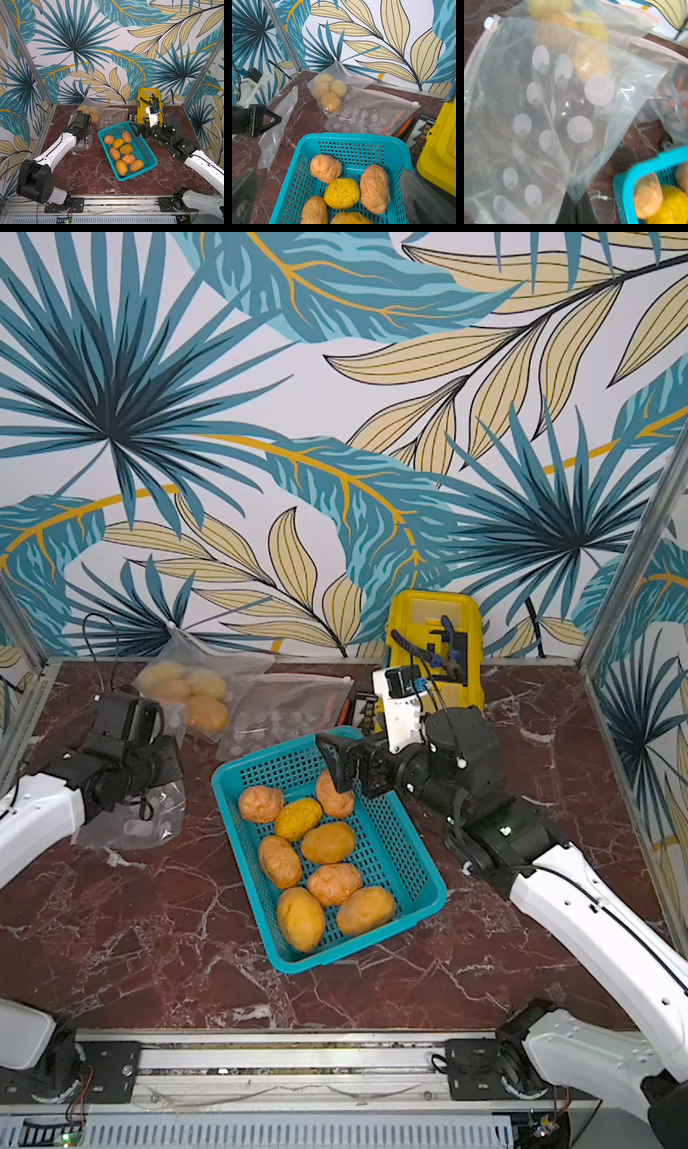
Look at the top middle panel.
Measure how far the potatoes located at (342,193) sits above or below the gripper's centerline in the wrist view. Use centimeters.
24.1 centimetres down
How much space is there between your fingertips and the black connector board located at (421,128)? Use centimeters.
roughly 41.3 centimetres
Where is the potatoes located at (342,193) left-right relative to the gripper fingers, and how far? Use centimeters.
3.0 centimetres to the right
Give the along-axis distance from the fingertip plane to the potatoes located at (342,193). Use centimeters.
roughly 13.3 centimetres
